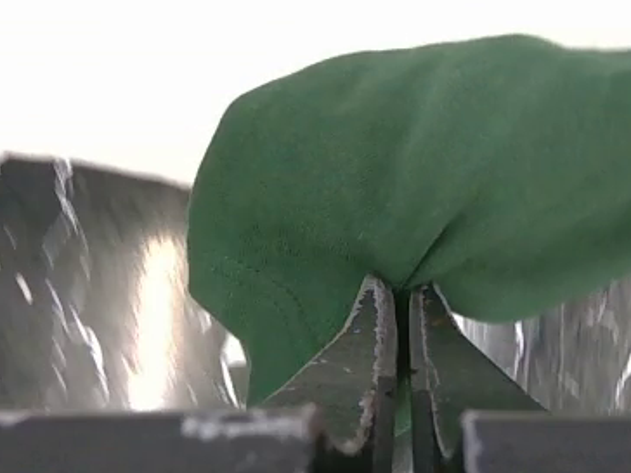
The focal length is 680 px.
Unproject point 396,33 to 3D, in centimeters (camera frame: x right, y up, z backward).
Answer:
(3.0, 7.5, -24.5)

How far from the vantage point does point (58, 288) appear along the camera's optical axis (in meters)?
0.253

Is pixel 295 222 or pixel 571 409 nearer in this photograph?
pixel 295 222

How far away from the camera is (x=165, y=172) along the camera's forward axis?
0.246 meters

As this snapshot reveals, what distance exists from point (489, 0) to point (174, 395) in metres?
0.183

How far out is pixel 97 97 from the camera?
0.815 ft

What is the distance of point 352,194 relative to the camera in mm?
159

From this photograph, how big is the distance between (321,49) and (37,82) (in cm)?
10.0

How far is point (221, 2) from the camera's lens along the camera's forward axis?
249mm

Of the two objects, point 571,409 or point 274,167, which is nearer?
point 274,167

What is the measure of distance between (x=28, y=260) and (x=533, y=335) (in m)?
0.181

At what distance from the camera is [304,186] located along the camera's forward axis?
16.4cm

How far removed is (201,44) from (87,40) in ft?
0.131

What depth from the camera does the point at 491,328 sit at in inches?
9.52

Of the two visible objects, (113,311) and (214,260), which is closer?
(214,260)

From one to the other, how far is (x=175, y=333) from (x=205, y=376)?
1.8 cm

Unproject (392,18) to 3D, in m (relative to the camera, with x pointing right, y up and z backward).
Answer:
(0.028, 0.080, -0.245)

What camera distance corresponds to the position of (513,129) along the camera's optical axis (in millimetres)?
154

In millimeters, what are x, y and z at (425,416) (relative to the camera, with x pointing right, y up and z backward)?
(13, -21, -78)

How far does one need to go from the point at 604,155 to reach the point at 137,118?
0.160m

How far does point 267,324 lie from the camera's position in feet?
0.560
